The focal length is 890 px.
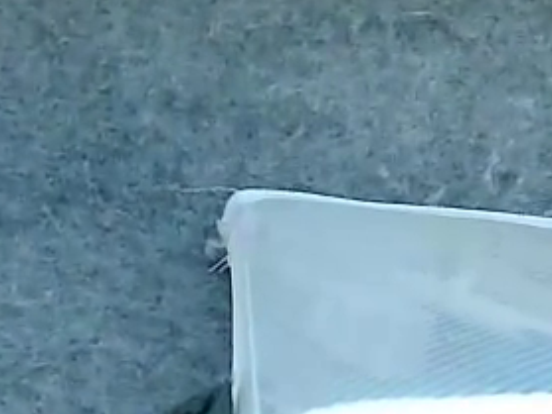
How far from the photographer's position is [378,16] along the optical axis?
1.039 ft

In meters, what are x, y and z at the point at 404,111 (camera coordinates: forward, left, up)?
(0.307, -0.044, 0.032)

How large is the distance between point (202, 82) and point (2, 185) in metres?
0.075

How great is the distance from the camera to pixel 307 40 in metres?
0.314

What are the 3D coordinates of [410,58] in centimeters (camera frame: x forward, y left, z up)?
(31.3, -4.6, 5.1)

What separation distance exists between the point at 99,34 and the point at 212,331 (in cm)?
11.0

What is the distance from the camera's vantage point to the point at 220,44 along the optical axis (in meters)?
0.313

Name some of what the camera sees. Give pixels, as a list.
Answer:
- pouch (461, 304)

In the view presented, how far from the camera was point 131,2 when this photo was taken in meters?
0.316

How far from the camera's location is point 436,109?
30.8 cm

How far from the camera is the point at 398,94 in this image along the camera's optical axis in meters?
0.309

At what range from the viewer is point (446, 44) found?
314mm

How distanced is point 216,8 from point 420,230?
106 mm

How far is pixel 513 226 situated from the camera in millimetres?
292
